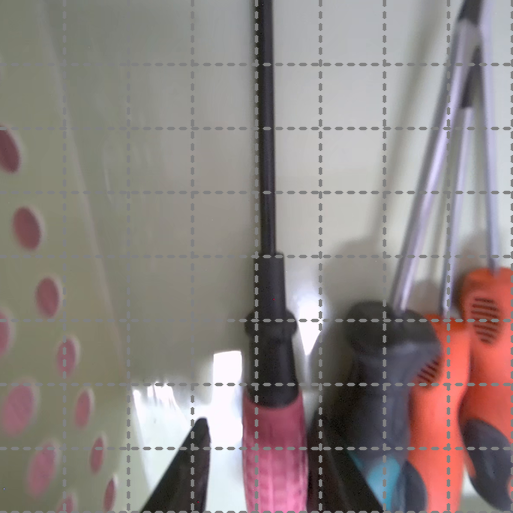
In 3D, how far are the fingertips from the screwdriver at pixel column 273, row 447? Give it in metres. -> 0.009
